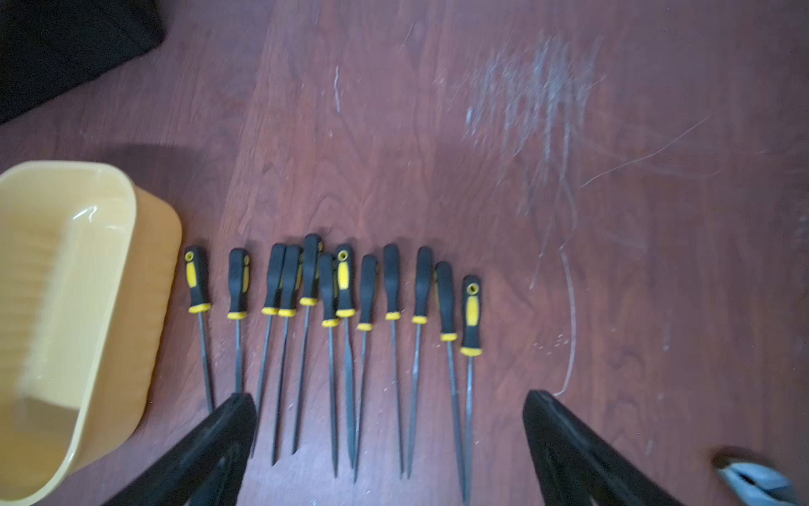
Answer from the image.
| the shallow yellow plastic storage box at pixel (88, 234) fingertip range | 38 cm |
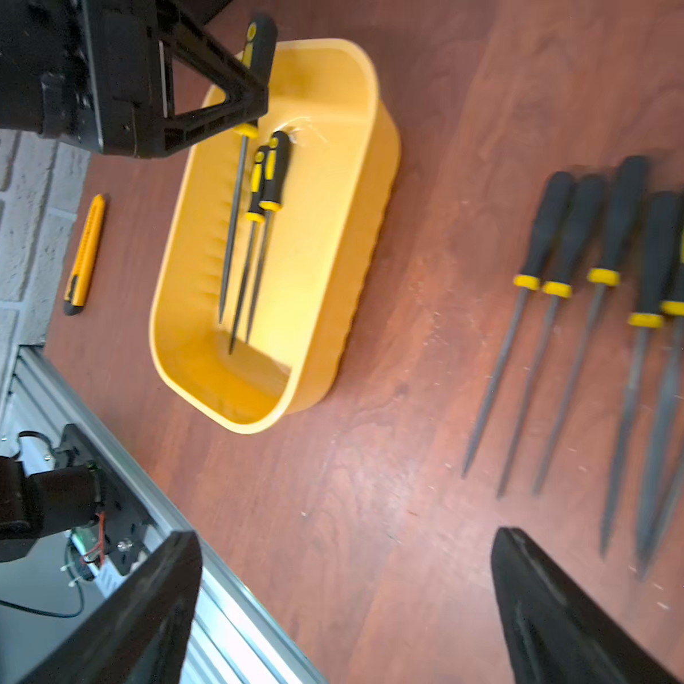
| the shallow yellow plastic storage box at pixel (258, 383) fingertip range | 24 cm |
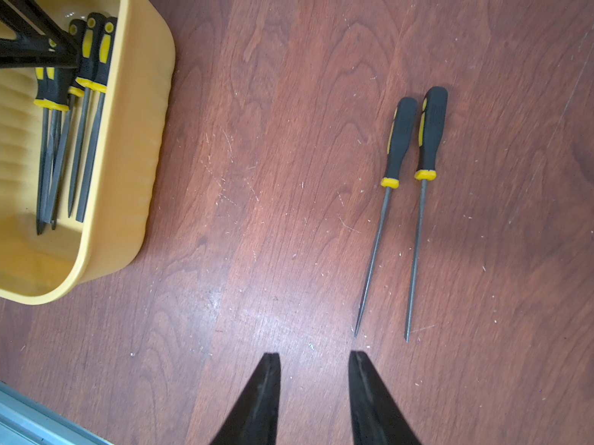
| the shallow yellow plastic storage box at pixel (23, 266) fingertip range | 28 cm |
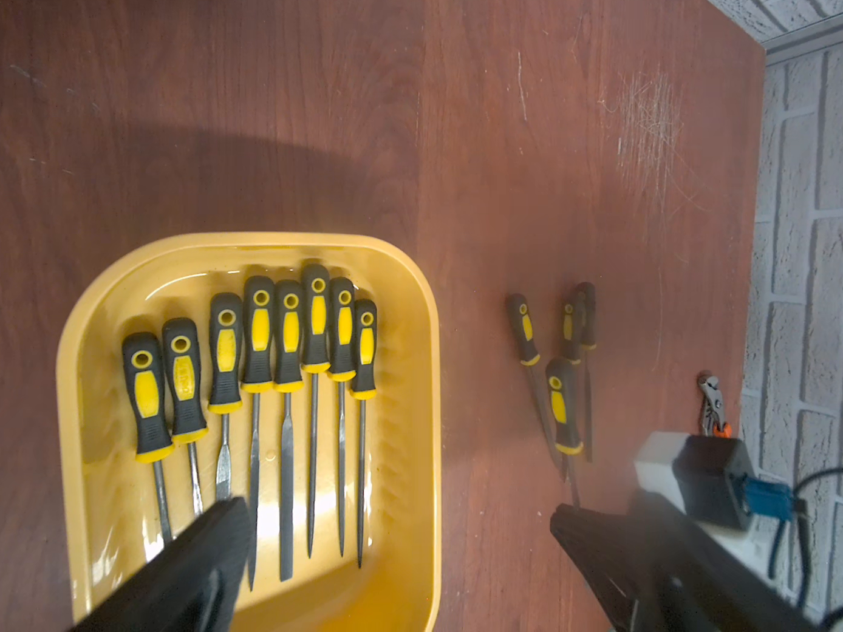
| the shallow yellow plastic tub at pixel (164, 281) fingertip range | 20 cm |
